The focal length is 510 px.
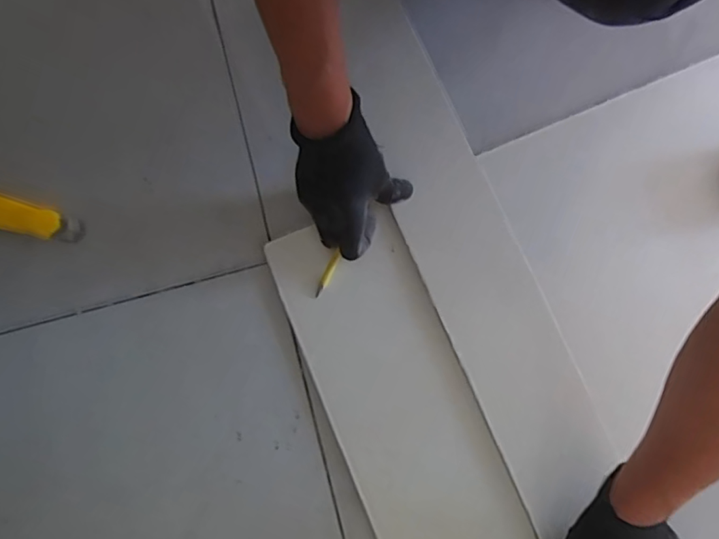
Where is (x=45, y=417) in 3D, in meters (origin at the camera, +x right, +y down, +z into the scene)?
(-0.296, 0.142, 0.503)

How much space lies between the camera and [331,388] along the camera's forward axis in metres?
0.48

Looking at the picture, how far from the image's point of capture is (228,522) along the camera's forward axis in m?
0.47

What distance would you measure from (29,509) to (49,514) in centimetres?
1.8

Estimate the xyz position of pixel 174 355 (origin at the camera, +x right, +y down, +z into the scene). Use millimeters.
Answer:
(-178, 85, 510)

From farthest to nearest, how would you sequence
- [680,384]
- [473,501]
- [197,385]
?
[197,385]
[473,501]
[680,384]

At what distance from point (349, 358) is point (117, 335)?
227 millimetres

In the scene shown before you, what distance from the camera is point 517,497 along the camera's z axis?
45.2 cm

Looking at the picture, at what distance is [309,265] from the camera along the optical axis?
0.51 m

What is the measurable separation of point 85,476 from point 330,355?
10.02 inches

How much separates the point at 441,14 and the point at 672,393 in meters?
0.43

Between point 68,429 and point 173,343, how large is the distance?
4.90 inches

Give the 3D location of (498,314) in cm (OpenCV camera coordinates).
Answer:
(15.6, 5.1, 56.1)

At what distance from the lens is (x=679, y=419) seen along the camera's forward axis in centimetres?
32.0

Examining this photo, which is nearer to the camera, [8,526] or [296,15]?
[296,15]

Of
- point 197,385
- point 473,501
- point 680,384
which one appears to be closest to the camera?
point 680,384

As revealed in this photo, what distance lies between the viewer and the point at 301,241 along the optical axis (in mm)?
512

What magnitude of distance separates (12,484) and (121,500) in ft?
0.32

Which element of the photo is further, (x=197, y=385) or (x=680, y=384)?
(x=197, y=385)

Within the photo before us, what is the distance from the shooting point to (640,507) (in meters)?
0.34

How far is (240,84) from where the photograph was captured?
21.80 inches

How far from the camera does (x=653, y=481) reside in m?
0.33
